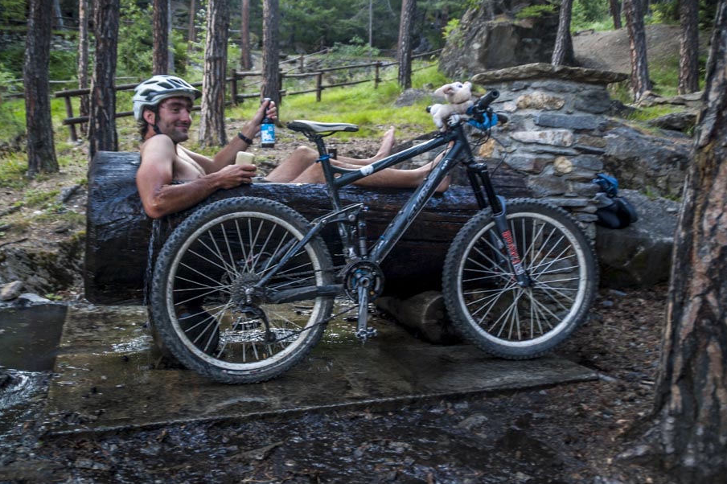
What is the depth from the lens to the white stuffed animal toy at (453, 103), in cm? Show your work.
Opposite edges: (444, 84), (444, 130)
Physical size across the line of sight ≈ 27.4 cm
Size in the image = 130 - 84 = 46 px
Focal length ≈ 630 px
Depth = focal length × physical size / size in the image = 630 × 27.4 / 46 = 375.3 cm
